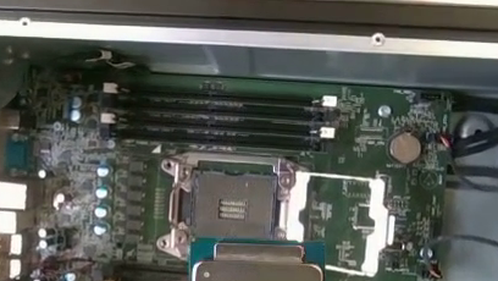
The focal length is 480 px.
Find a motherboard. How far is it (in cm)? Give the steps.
Pixel: (149, 163)
Endpoints: (43, 199), (438, 224)
Span in the image = √((438 − 43)² + (224 − 199)²) = 396 px
Physical span ≈ 27.8 cm
Distance from the camera = focal length × physical span ÷ span in the image = 480 × 27.8 ÷ 396 = 33.7 cm
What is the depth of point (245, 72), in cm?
31.8
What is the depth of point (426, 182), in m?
0.329
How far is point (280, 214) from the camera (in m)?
0.330
